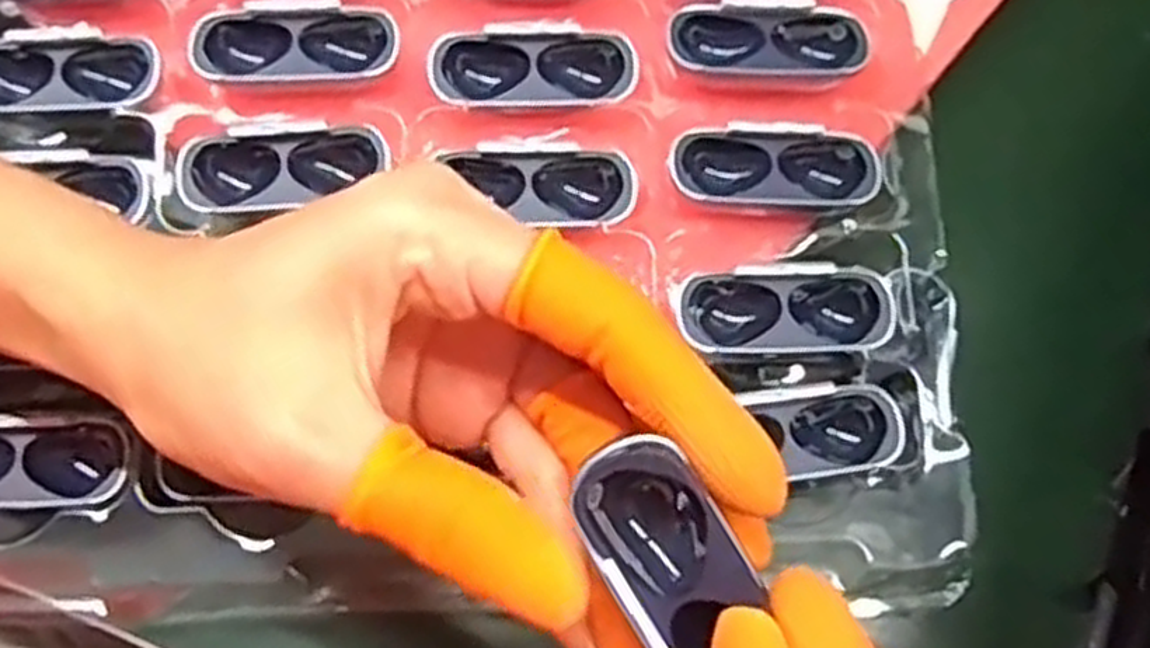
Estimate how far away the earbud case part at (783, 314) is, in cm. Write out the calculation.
Opposite edges: (676, 312), (893, 306)
Physical size ~ 6.0 cm
Size in pixels = sqrt((893 - 676)**2 + (312 - 306)**2) = 217 px
Focal length ~ 1100 px
Distance = focal length * physical size / size in pixels = 1100 * 6.0 / 217 = 30.4 cm
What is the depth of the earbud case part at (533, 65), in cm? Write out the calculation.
Opposite edges: (429, 71), (635, 65)
Physical size ~ 6.1 cm
Size in pixels = sqrt((635 - 429)**2 + (71 - 65)**2) = 206 px
Distance = focal length * physical size / size in pixels = 1100 * 6.1 / 206 = 32.6 cm
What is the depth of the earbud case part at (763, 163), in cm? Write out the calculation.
Opposite edges: (673, 163), (880, 173)
Physical size ~ 6.0 cm
Size in pixels = sqrt((880 - 673)**2 + (173 - 163)**2) = 207 px
Distance = focal length * physical size / size in pixels = 1100 * 6.0 / 207 = 31.9 cm
